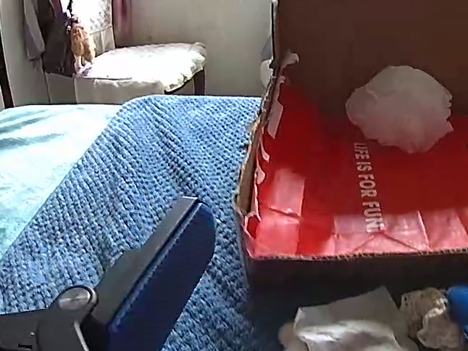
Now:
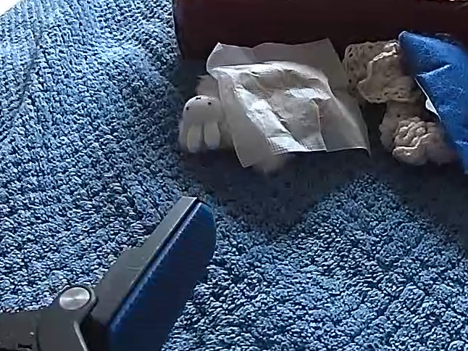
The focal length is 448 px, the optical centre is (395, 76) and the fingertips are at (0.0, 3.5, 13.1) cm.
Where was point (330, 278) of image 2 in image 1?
out of view
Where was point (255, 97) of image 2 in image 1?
out of view
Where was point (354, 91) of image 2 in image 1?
[414, 337]
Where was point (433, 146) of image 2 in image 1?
out of view
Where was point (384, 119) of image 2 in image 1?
out of view
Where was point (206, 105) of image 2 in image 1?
out of view
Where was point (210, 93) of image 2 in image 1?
out of view
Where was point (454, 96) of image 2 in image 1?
out of view
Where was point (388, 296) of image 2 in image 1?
out of view
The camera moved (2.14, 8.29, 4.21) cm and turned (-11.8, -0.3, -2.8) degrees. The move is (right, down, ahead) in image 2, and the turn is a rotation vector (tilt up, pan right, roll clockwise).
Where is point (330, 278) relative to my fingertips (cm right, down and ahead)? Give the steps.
Same point in image 1: out of view, so can't triangulate
Estimated depth ≈ 11.8 cm
Right of the camera ≈ -1.9 cm
Down from the camera ≈ 5.8 cm
Offset = (right, down, depth) - fingertips = (-1.9, 5.8, 11.8) - (0.0, 3.5, 13.1) = (-1.9, 2.3, -1.3) cm
Between the fingers? no
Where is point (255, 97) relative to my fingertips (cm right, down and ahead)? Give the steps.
Same point in image 1: out of view, so can't triangulate
Estimated depth ≈ 15.5 cm
Right of the camera ≈ -5.0 cm
Down from the camera ≈ 0.8 cm
Offset = (right, down, depth) - fingertips = (-5.0, 0.8, 15.5) - (0.0, 3.5, 13.1) = (-5.0, -2.7, 2.4) cm
Between the fingers? no
